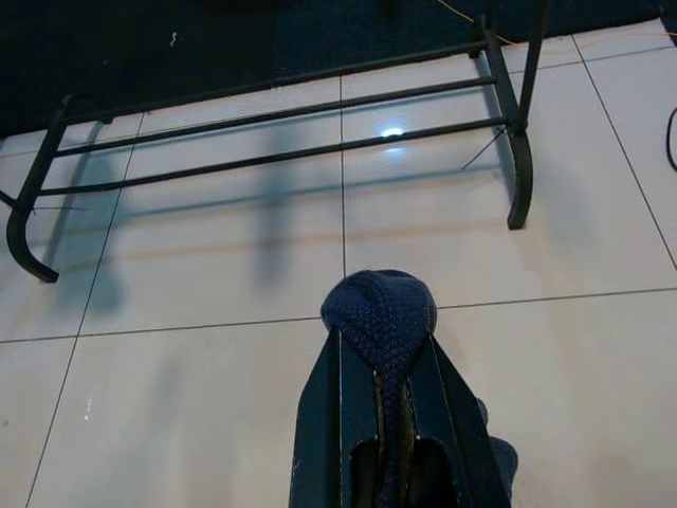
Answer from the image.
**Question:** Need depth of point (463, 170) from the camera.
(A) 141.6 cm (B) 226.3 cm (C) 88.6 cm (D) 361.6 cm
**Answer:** (C) 88.6 cm

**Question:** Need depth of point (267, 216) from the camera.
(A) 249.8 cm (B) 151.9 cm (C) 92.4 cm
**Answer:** (C) 92.4 cm

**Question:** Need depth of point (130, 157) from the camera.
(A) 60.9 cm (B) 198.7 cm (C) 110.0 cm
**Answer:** (C) 110.0 cm

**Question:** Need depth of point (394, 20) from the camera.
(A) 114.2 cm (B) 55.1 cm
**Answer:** (A) 114.2 cm

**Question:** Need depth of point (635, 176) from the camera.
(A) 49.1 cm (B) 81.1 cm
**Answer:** (B) 81.1 cm

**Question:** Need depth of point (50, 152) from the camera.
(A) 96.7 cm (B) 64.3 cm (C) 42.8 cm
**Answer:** (A) 96.7 cm

